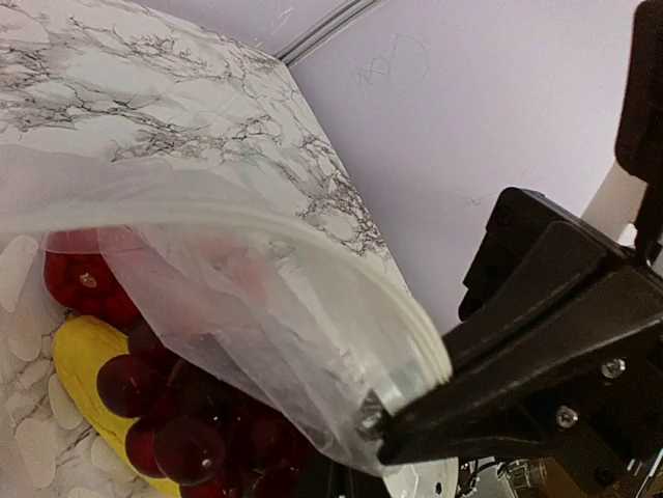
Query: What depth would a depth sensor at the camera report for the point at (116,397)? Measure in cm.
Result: 11.2
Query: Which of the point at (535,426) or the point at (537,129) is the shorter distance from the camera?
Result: point at (535,426)
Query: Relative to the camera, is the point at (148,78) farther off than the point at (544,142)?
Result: no
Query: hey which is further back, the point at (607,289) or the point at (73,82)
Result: point at (73,82)
